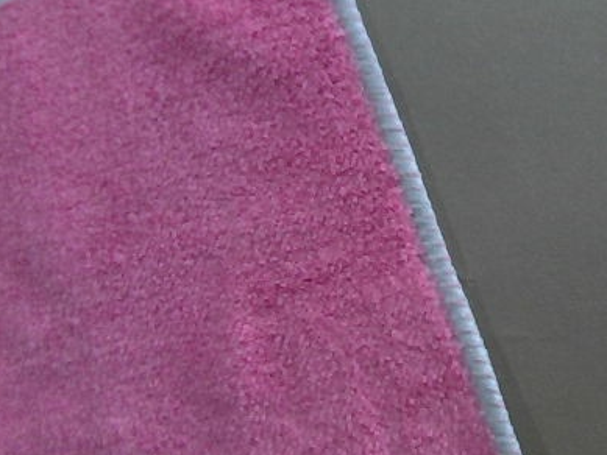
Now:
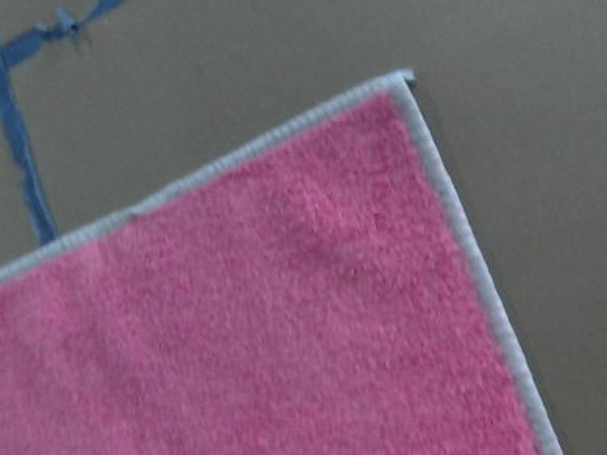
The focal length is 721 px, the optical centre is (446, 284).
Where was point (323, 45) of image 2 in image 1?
out of view
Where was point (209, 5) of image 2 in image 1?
out of view
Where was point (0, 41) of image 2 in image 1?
out of view
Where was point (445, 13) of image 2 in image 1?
out of view
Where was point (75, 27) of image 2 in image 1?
out of view
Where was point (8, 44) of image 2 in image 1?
out of view
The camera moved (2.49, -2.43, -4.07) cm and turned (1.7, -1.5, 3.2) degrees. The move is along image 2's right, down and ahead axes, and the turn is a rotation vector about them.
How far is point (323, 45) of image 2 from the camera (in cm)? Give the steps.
Same point in image 1: out of view, so can't triangulate
Estimated depth ≈ 24.7 cm
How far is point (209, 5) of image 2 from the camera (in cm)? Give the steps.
Same point in image 1: out of view, so can't triangulate
Estimated depth ≈ 25.8 cm
